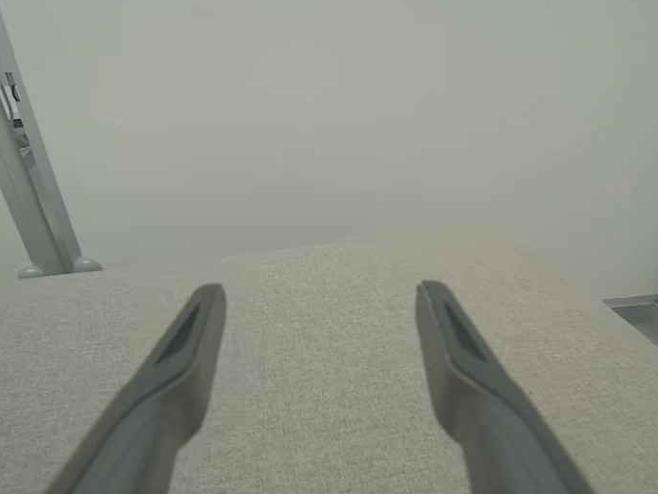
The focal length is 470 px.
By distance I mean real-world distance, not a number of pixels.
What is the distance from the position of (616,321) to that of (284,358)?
0.220 m

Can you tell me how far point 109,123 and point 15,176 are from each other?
149 mm

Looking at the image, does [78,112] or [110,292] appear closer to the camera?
[110,292]

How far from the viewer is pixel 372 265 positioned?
1.272 feet

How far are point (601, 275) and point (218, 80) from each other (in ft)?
2.213

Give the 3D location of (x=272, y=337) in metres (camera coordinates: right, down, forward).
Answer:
(-0.036, 0.057, 0.297)

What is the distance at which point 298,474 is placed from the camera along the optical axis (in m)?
0.209

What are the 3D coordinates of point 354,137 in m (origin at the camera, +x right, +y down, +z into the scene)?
(0.034, -0.148, 0.651)

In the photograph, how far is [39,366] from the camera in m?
0.277

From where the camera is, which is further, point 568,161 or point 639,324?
point 639,324

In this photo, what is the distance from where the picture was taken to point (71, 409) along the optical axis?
243 mm

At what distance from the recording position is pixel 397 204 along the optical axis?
705 millimetres

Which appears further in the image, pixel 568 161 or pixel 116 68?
pixel 568 161

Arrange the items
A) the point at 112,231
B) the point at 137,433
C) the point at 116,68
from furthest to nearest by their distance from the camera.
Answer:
the point at 112,231 → the point at 116,68 → the point at 137,433

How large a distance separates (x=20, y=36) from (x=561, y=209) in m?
0.767

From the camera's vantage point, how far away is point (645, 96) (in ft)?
2.173

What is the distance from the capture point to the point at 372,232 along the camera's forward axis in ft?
2.366

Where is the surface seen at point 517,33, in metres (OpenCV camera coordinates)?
(0.237, -0.270, 0.608)

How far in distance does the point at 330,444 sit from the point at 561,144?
2.016 feet

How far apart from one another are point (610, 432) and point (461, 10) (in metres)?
0.524

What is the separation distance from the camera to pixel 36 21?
0.541 metres

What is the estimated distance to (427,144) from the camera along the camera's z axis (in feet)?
2.183

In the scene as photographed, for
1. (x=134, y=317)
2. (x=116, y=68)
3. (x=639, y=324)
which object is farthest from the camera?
(x=639, y=324)
